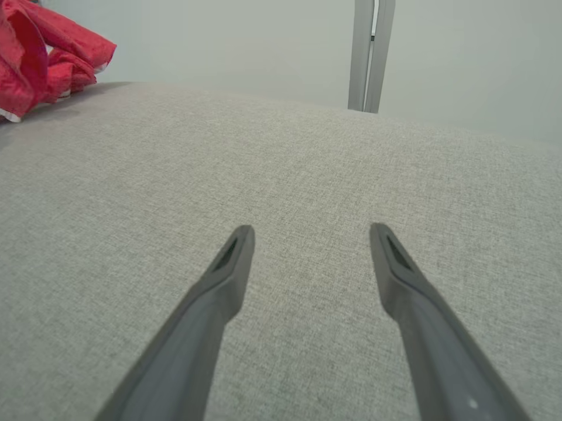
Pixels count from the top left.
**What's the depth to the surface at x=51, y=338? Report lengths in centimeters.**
around 15.0 cm

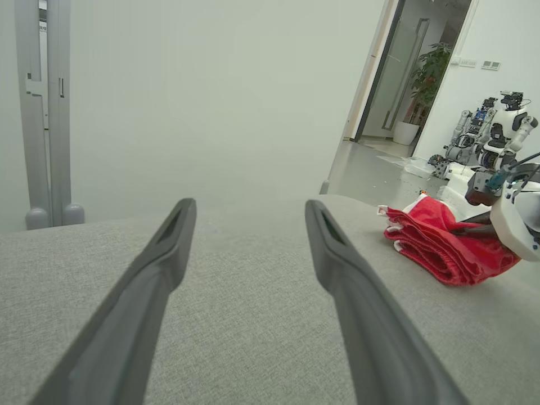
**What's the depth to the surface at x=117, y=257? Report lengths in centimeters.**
around 25.9 cm

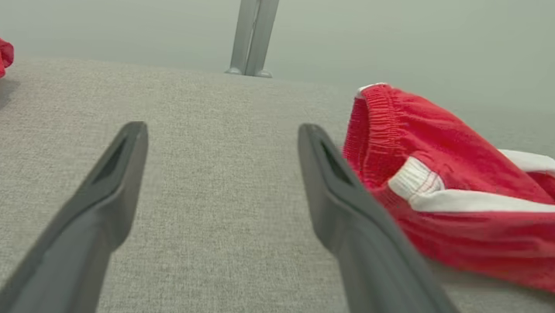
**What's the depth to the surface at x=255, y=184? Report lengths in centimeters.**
around 29.2 cm

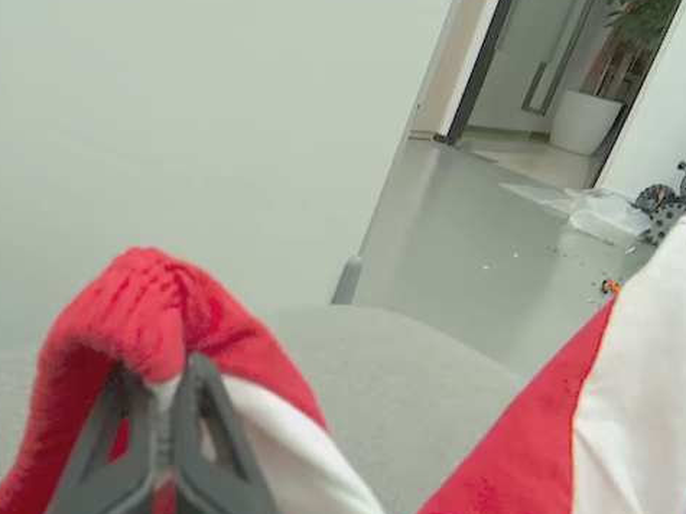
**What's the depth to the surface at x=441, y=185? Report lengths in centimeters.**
around 354.7 cm

